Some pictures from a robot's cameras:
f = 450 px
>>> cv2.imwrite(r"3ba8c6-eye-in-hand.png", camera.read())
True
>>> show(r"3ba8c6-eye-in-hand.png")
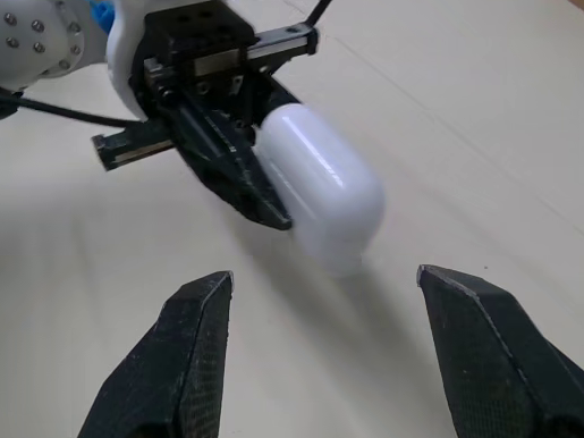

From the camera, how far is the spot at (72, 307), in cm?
approx. 29 centimeters
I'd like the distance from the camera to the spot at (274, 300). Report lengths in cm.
approx. 27 centimeters
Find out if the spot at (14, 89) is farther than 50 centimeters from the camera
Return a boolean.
false
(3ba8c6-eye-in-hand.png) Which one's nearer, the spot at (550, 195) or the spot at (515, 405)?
the spot at (515, 405)
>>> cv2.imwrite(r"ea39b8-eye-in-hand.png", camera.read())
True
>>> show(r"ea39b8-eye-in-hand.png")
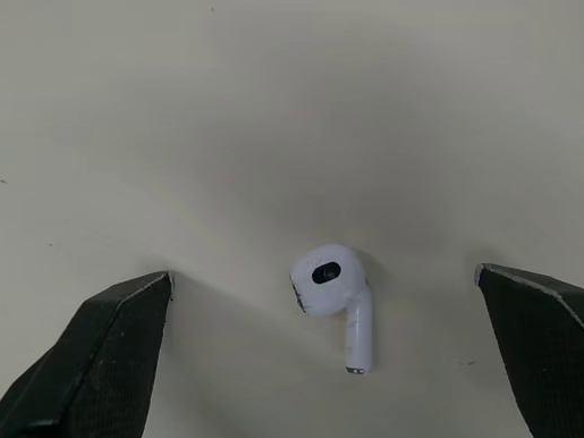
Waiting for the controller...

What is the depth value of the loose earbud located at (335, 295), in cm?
approx. 9 centimeters
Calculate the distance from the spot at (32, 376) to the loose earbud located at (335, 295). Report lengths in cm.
approx. 6 centimeters
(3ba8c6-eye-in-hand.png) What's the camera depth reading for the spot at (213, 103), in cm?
approx. 20 centimeters
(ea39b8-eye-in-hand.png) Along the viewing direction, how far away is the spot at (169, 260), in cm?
approx. 10 centimeters
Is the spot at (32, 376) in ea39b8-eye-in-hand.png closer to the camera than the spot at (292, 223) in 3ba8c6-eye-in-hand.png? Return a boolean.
true
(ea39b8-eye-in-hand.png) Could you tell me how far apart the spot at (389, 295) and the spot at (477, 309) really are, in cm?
approx. 2 centimeters
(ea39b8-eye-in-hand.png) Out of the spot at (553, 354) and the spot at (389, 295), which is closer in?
the spot at (553, 354)
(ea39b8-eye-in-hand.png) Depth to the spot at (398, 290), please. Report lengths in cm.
approx. 10 centimeters
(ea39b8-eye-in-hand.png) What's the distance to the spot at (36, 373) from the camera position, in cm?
approx. 6 centimeters
